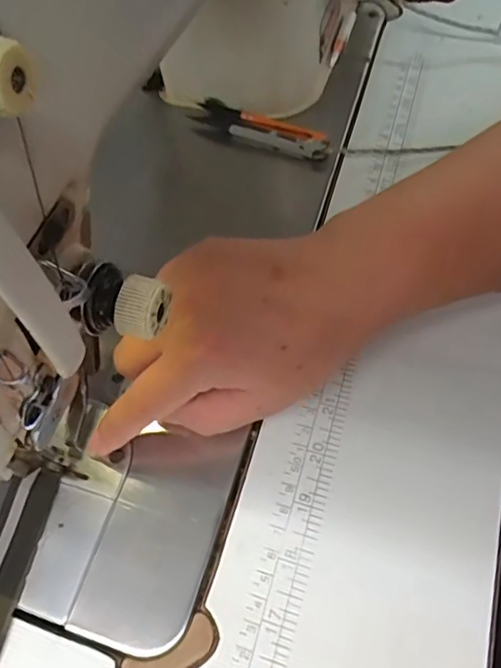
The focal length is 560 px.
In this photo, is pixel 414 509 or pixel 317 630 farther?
pixel 414 509

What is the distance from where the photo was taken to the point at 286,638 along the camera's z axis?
24.4 cm

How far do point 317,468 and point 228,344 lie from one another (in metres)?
0.083

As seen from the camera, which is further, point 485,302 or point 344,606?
point 485,302

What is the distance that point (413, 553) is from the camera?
258 mm

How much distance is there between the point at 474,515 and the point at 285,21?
293 mm

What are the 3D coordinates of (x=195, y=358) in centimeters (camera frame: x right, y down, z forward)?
(-2.3, 1.0, 23.9)

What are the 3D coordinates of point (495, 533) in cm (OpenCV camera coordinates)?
(11.3, 9.1, 26.2)

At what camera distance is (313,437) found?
0.282 m

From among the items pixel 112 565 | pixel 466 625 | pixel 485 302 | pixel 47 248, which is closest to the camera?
pixel 47 248

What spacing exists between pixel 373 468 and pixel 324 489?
0.027 metres

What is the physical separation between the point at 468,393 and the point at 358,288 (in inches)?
3.51

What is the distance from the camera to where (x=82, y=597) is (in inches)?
10.22

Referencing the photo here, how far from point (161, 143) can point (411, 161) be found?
210 mm

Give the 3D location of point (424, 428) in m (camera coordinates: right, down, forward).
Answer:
(0.088, 0.047, 0.285)

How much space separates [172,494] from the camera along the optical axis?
275 millimetres

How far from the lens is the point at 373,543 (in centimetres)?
26.0

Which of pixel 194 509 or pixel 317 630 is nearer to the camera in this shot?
pixel 317 630

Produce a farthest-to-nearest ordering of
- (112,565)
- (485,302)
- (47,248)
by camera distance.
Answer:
(485,302), (112,565), (47,248)

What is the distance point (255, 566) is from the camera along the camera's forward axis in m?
0.258

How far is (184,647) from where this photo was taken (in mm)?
248

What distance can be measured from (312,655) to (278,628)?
0.017 m

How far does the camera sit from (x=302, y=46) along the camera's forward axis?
35.4 centimetres
